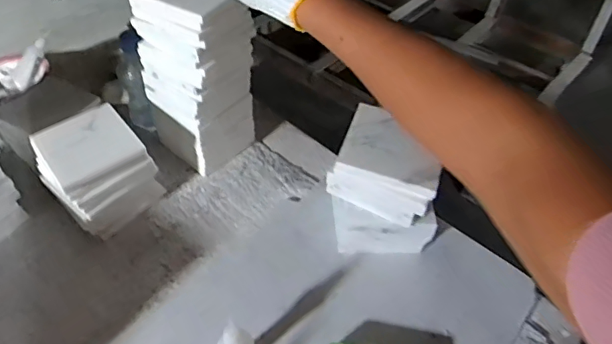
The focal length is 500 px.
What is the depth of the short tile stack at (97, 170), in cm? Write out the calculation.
Opposite edges: (61, 120), (135, 218)
Real size ≈ 15.4 cm
Apparent size = √((135 - 61)² + (218 - 120)²) = 123 px
Depth = focal length × real size / apparent size = 500 × 15.4 / 123 = 62.6 cm
